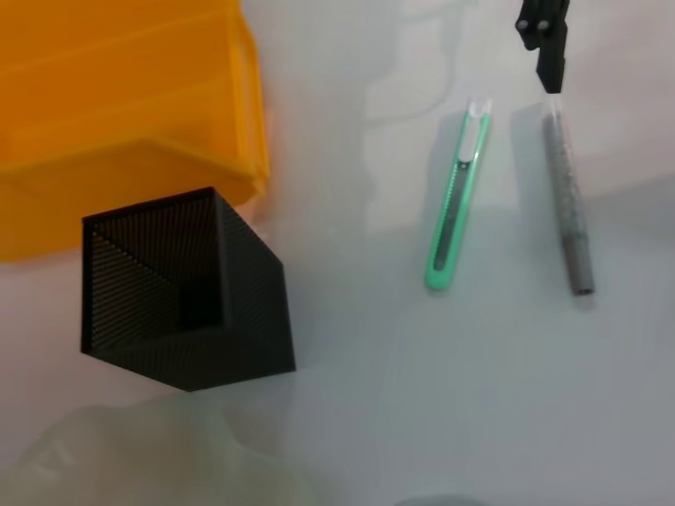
Tell me the distance from the camera to the surface at x=426, y=226. I need it in centimetres. Just the number.
Answer: 39.3
Please report the distance between the lens and the surface at x=277, y=62. I need it in centimetres. Just the number.
Answer: 46.5
I'd like the distance from the camera to the surface at x=330, y=130. I need it in centimetres. Just the number.
Answer: 43.4
